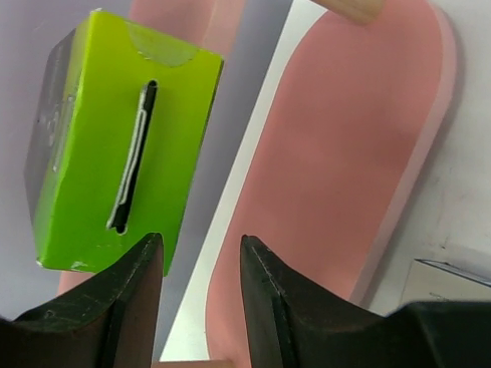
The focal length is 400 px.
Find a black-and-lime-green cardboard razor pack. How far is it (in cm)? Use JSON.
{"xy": [129, 90], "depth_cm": 14.6}
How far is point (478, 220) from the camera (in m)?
0.245
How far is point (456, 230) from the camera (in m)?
0.255
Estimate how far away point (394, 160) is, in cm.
27.4
